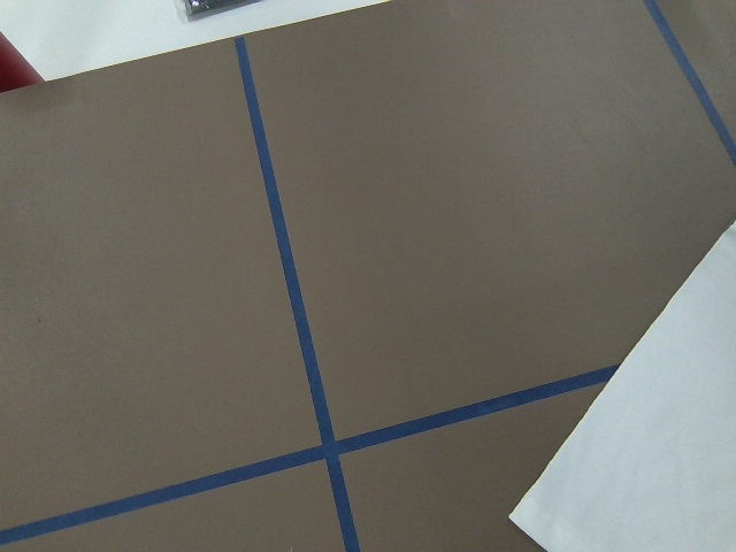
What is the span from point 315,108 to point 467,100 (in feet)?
0.460

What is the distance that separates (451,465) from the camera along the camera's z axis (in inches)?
15.50

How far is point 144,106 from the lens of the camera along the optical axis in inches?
19.76

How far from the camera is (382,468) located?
15.54 inches

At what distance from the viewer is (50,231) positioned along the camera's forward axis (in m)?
0.464

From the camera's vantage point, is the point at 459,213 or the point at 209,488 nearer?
the point at 209,488

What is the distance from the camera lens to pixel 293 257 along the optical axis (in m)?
0.450

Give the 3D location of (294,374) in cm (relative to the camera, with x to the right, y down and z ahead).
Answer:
(-5.8, 7.5, 41.9)

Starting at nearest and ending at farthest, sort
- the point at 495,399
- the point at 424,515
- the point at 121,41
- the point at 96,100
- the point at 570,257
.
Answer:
the point at 424,515, the point at 495,399, the point at 570,257, the point at 96,100, the point at 121,41

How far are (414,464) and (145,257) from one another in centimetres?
27.8

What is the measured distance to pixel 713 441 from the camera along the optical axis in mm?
393

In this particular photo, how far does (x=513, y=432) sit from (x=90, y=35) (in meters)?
0.654

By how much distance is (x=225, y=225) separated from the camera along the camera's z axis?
1.512ft

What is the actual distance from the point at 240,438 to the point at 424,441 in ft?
0.455

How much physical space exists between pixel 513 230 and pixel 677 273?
13.5 cm

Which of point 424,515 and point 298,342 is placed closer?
point 424,515

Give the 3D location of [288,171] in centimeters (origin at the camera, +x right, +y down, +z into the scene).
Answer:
(-7.1, -9.5, 47.5)

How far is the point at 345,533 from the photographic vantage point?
38.2 cm

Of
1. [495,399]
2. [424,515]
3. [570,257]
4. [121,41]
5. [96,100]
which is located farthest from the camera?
[121,41]

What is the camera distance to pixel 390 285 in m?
0.439

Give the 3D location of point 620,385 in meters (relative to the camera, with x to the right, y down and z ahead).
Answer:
(0.192, 0.081, 0.408)

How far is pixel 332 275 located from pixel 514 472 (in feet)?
0.673

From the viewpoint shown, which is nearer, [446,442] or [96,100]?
[446,442]
